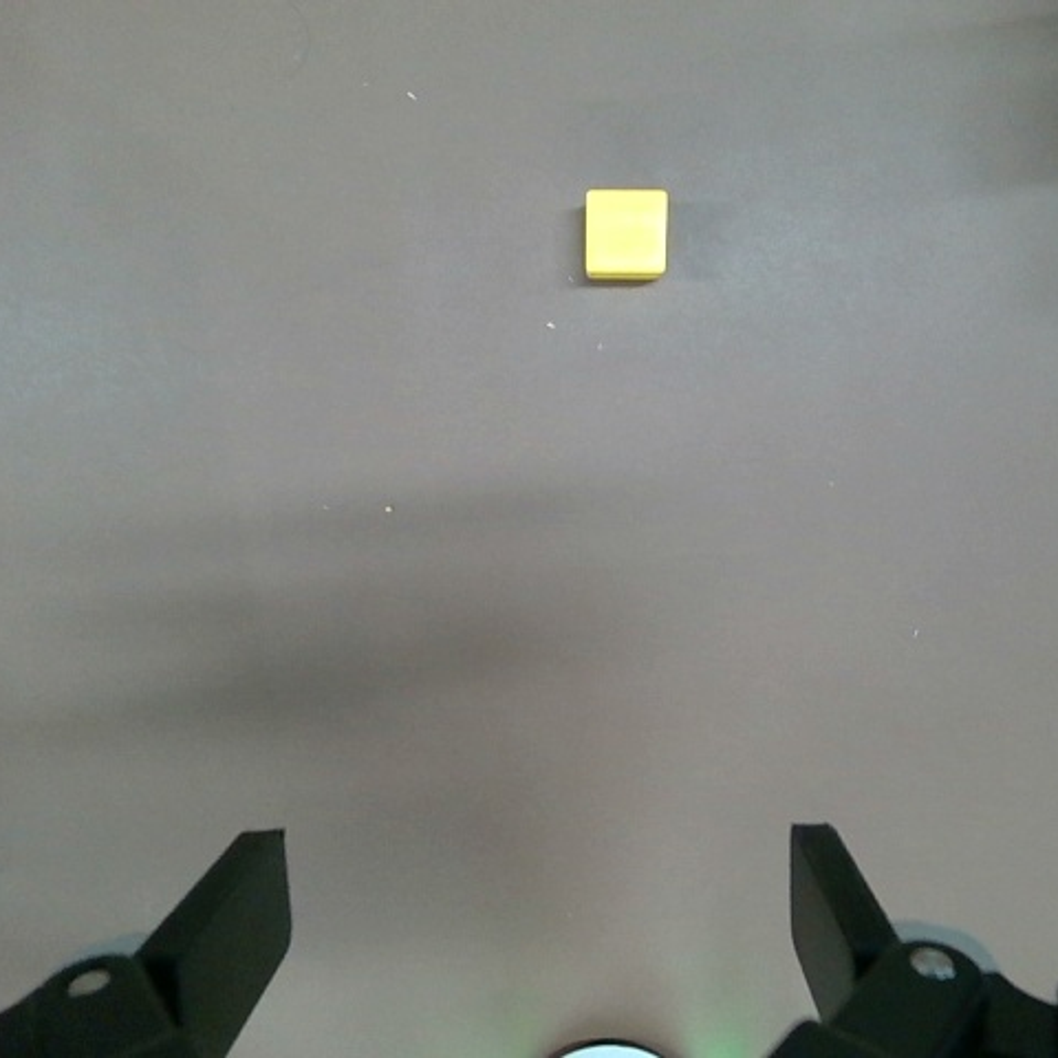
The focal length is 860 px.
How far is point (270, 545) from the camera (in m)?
0.614
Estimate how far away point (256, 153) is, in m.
0.562
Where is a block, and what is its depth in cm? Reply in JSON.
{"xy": [627, 234], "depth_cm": 52.5}
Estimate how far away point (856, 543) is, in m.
0.607
